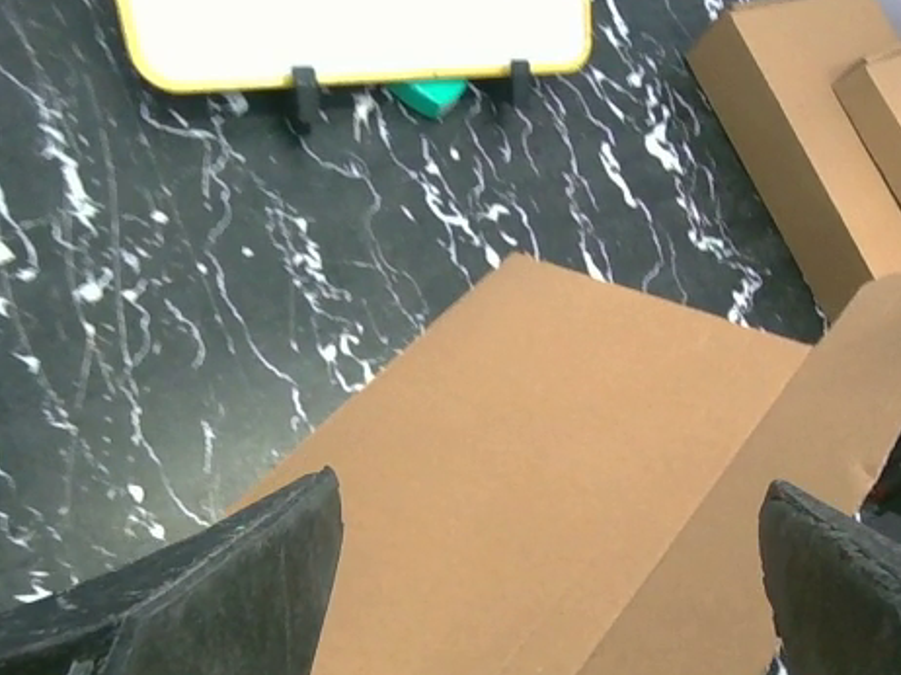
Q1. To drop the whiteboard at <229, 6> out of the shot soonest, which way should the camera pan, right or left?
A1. Right

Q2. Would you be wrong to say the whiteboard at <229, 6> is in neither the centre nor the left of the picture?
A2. Yes

